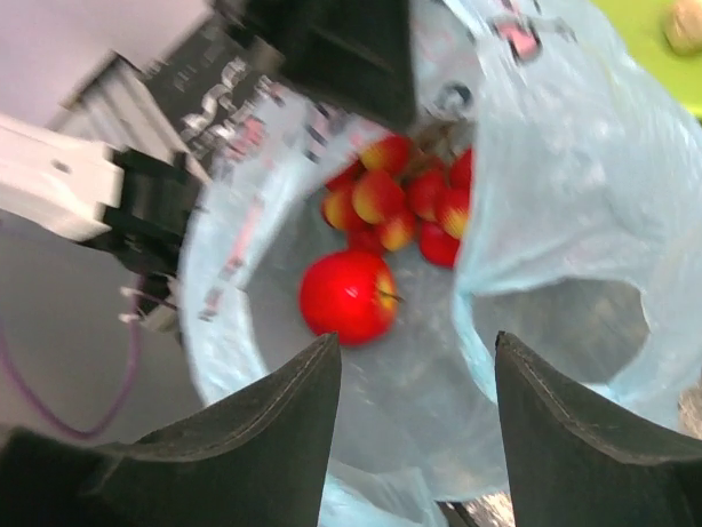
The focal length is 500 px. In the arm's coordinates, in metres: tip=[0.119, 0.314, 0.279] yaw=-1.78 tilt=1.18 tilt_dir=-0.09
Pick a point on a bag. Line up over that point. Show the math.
Bag: pixel (588, 273)
Going straight down, the gripper lands at: (503, 393)
Gap right in the picture ≈ 0.060 m
Gap up in the picture ≈ 0.034 m
Picture right, in the arm's axes = (cos(yaw), sin(yaw)) = (cos(-1.78), sin(-1.78)) = (-0.208, -0.978)
Picture up, in the arm's axes = (-sin(yaw), cos(yaw)) = (0.978, -0.208)
Move = gap right · picture right + gap up · picture up = 0.060 · (-0.208, -0.978) + 0.034 · (0.978, -0.208) = (0.021, -0.066) m
New position = tip + move = (0.119, 0.314) + (0.021, -0.066) = (0.140, 0.248) m
Length of the move = √(0.021² + (-0.066)²) = 0.069 m
Lined up before the move (within 0.02 m)? 0.069 ≥ 0.02, so no
